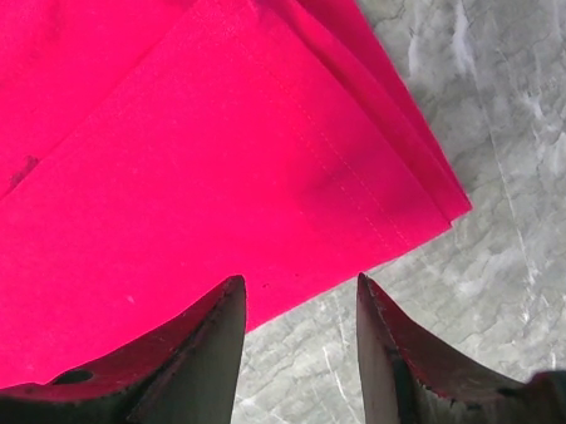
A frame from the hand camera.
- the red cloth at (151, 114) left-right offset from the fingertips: Left by 5.3 cm.
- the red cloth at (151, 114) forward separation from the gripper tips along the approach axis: 6.0 cm.
